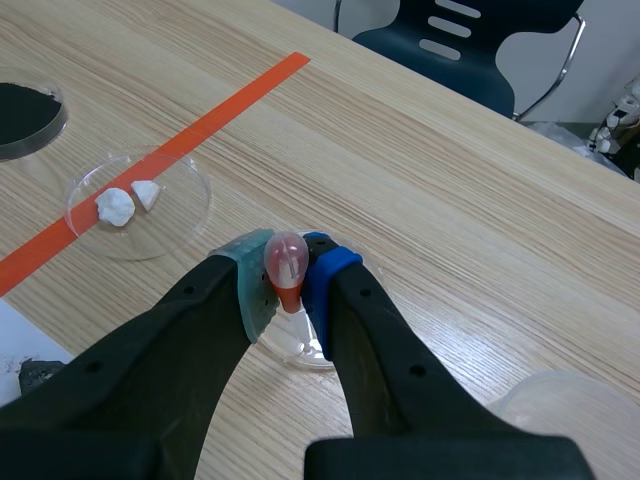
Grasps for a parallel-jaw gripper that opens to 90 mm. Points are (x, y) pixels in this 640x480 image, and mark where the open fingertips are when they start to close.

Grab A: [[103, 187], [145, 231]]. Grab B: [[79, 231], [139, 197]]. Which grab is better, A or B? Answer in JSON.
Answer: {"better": "A", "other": "blocked"}

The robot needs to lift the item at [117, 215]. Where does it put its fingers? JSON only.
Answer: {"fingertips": [[115, 183], [116, 244]]}

